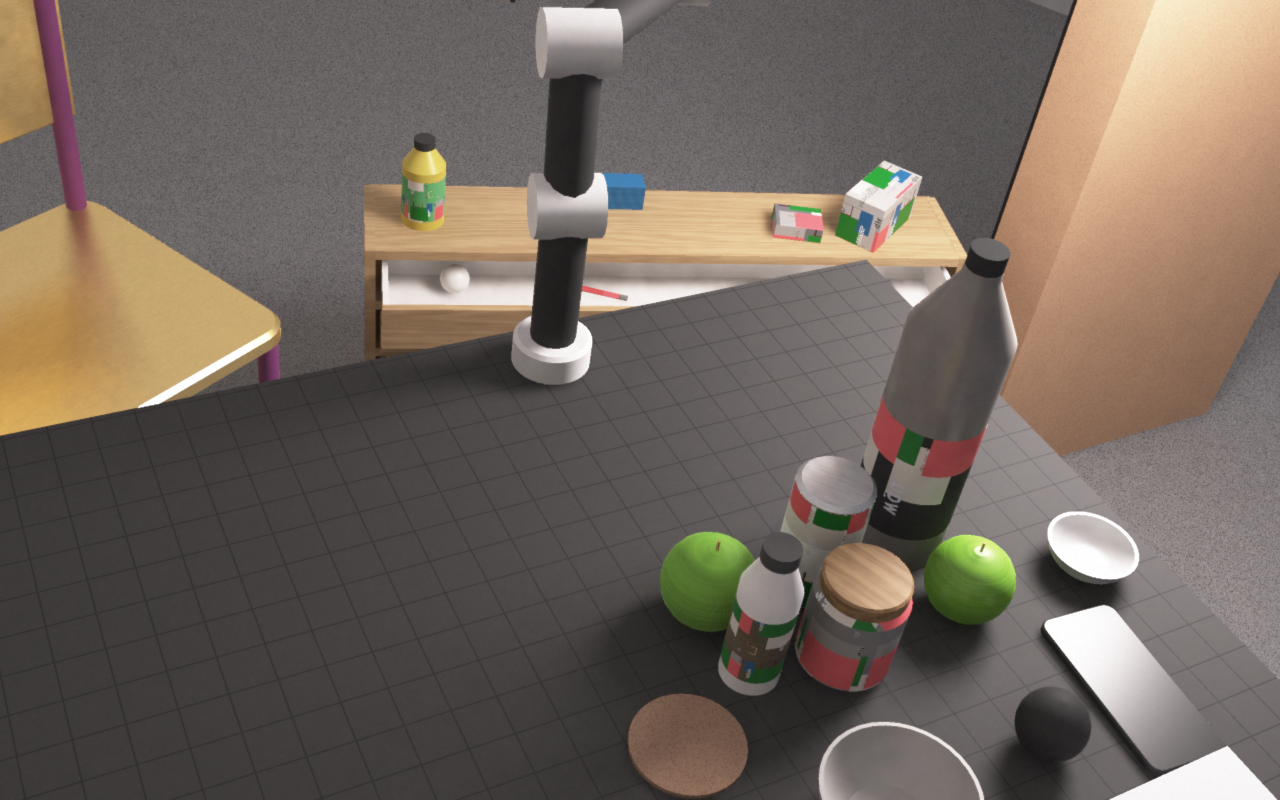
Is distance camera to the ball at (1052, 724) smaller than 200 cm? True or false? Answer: True.
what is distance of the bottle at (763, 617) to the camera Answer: About 102.8 cm.
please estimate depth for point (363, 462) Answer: About 122.8 cm.
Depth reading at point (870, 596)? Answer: About 104.8 cm.
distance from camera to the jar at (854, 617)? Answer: About 104.5 cm.
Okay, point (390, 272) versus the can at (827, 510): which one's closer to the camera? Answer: The can at (827, 510).
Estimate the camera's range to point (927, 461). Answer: About 112.4 cm.
